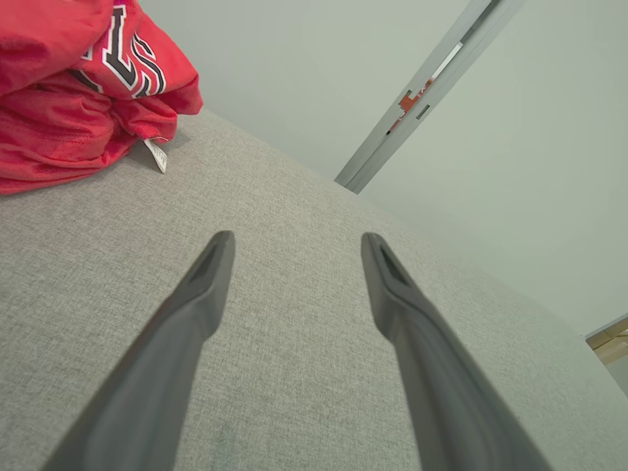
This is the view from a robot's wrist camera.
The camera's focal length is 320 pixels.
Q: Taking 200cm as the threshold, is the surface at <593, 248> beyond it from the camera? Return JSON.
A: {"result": false}
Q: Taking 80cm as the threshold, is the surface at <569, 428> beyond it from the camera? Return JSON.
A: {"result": false}
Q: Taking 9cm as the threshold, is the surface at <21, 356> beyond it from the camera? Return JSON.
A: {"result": true}
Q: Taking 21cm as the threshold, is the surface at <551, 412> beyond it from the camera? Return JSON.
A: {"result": true}
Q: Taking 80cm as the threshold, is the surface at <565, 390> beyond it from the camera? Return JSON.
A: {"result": false}
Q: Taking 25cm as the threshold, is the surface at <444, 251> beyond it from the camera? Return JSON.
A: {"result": true}
